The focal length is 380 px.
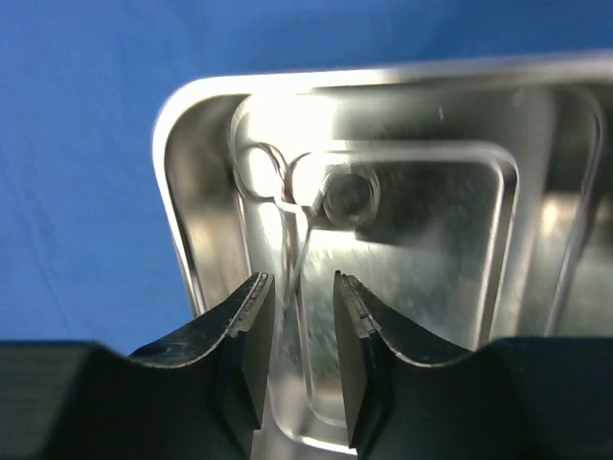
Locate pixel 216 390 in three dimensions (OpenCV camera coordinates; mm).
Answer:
(-16, 30, 69)

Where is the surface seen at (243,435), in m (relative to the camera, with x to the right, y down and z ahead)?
(-0.015, 0.053, 0.095)

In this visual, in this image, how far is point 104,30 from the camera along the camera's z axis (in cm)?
15.7

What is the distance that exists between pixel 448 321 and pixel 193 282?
11.9cm

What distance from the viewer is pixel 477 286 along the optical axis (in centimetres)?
16.8

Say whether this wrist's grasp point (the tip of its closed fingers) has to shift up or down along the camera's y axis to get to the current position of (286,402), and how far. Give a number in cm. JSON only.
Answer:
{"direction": "down", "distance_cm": 9.0}

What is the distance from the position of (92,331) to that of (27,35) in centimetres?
17.7

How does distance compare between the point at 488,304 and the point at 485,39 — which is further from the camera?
the point at 488,304

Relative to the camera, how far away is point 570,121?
130 millimetres

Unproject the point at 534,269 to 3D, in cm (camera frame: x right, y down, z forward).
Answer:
(9.8, 1.7, 15.8)

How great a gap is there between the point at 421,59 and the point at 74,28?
14.5cm

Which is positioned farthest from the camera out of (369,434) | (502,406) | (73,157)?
(73,157)

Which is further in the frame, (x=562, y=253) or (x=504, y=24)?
(x=562, y=253)

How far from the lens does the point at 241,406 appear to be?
0.305ft

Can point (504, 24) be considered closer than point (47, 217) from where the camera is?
Yes

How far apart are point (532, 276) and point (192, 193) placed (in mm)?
145

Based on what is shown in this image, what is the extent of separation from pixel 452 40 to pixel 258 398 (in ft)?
0.45

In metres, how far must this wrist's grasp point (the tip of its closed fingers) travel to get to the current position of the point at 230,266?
0.04

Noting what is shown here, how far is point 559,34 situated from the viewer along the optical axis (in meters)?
0.12

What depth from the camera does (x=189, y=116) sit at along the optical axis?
129 mm

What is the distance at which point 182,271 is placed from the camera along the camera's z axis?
15.1cm

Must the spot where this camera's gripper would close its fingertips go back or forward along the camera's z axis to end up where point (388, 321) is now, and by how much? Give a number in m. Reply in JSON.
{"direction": "back", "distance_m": 0.058}

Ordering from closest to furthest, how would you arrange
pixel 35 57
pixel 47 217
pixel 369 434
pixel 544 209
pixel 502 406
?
pixel 502 406 < pixel 369 434 < pixel 544 209 < pixel 35 57 < pixel 47 217

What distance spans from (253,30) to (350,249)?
10.0cm

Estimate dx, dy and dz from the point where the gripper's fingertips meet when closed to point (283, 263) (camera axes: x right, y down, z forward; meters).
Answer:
(-0.007, -0.002, 0.040)

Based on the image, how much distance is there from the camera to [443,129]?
0.469 feet

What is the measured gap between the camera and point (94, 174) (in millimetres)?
192
